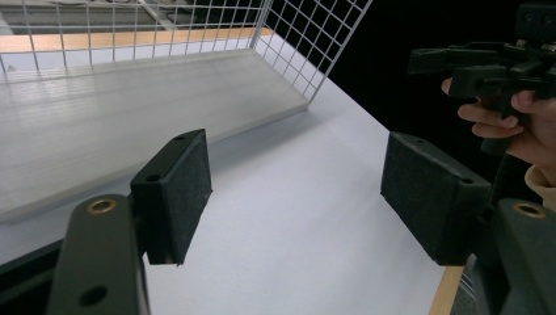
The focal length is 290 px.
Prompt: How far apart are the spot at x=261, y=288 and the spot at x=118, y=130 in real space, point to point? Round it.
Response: around 8 inches

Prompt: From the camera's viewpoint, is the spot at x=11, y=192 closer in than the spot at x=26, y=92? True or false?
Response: true

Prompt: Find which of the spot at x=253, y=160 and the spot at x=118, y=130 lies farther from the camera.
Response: the spot at x=253, y=160

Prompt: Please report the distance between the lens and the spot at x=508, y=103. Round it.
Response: around 11 inches

